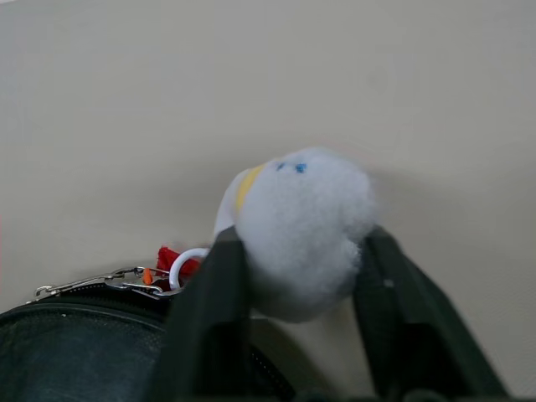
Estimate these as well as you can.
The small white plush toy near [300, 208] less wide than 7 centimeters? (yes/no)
yes
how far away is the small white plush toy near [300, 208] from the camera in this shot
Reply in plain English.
In this image, the depth of the small white plush toy near [300, 208] is roughly 7 centimeters.
